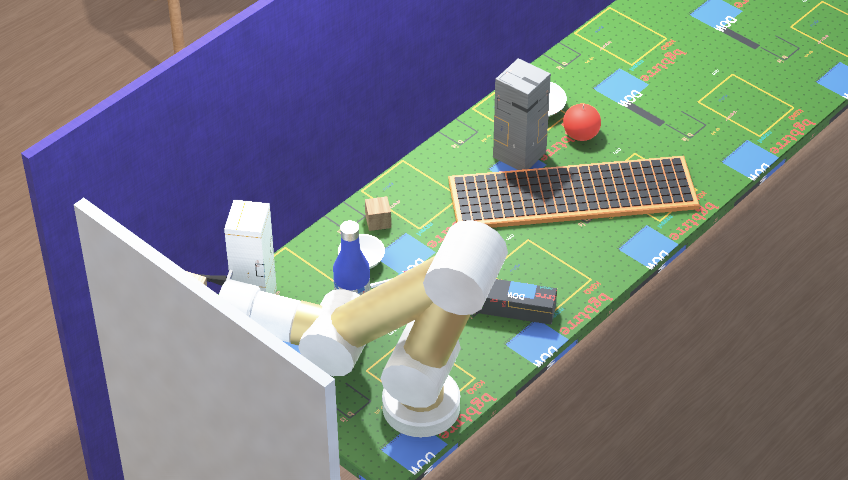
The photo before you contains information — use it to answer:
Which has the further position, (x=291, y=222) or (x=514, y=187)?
(x=291, y=222)

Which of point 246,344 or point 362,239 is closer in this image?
point 246,344

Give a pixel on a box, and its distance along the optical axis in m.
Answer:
(521, 115), 3.434 m

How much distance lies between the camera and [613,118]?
3629 millimetres

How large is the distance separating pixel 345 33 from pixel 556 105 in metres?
0.46

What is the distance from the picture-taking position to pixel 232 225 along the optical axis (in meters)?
3.14

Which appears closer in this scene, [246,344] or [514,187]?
[246,344]

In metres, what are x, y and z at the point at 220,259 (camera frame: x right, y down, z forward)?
(-0.404, 0.039, 3.852)

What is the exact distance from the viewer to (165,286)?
2852 millimetres

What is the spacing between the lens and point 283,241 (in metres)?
3.99

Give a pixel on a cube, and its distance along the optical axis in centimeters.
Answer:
(378, 213), 339.7 centimeters

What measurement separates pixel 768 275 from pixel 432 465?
1538 mm

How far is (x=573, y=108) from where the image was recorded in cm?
355.9

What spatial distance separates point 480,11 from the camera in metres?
4.13

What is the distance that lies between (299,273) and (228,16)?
182.8 cm

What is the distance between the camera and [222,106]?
3.61m

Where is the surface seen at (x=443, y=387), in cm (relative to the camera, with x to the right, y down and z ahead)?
(3.1, 23.5, 309.3)

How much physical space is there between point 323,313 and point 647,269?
1.989 ft

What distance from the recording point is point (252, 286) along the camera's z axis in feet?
10.29
